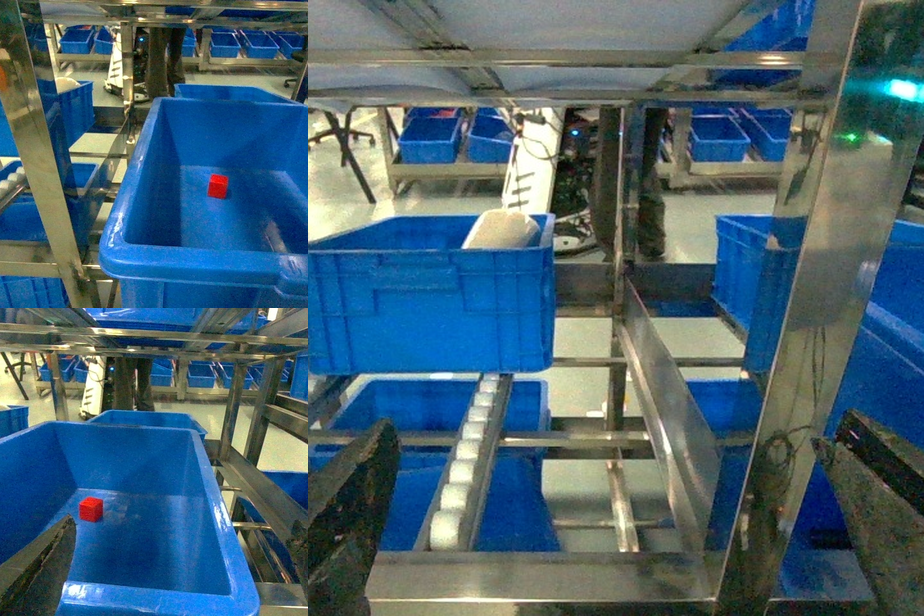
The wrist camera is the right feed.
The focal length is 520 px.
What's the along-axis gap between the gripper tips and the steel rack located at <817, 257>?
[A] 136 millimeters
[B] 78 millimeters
[A] 136 millimeters
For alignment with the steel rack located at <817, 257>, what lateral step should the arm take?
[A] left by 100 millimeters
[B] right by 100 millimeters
[B] right by 100 millimeters
